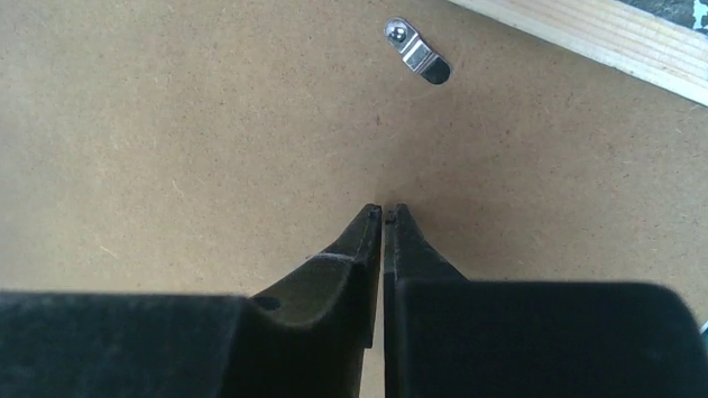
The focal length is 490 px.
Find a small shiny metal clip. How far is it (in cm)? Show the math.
Location: (424, 62)
Edges: (387, 22), (444, 81)
Size in pixels = sqrt((444 - 387)**2 + (81 - 22)**2) = 82 px
Actual size ~ 2.2 cm
Depth = focal length * actual size / size in pixels = 490 * 2.2 / 82 = 13.1 cm
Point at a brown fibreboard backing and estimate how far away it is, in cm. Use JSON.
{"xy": [183, 108], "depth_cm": 16.0}
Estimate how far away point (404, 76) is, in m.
0.14
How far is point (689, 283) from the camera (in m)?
0.13
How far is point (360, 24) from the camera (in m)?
0.13
